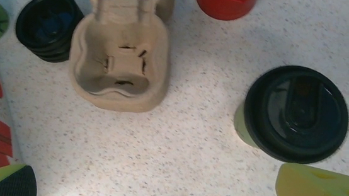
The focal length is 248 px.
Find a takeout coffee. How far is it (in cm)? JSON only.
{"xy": [296, 113], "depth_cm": 20.8}
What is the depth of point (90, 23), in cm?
27.2
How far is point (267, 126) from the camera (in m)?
0.209
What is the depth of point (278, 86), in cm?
21.4
